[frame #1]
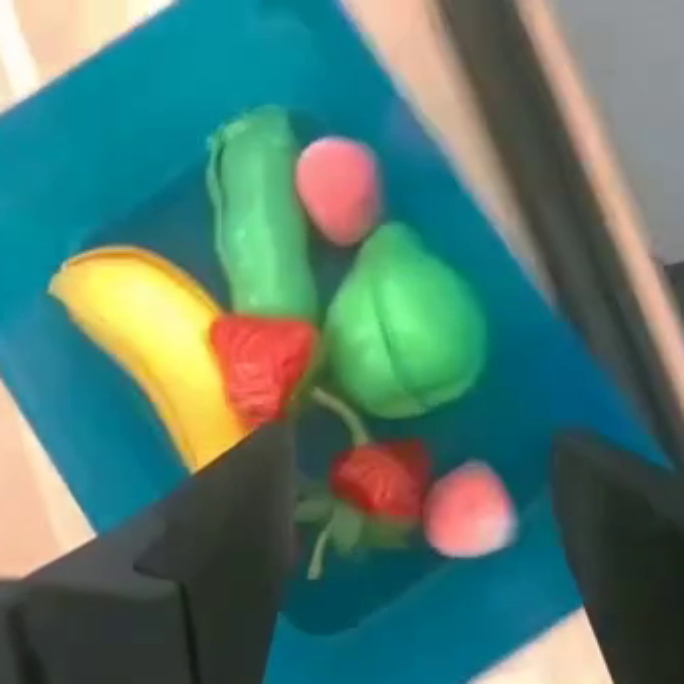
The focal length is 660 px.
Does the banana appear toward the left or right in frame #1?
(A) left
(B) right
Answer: (A) left
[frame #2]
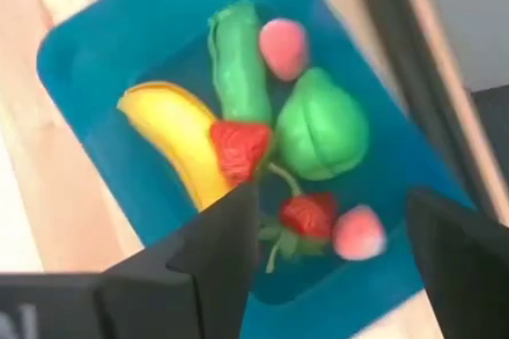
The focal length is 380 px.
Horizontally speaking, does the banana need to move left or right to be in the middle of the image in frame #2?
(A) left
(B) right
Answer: (B) right
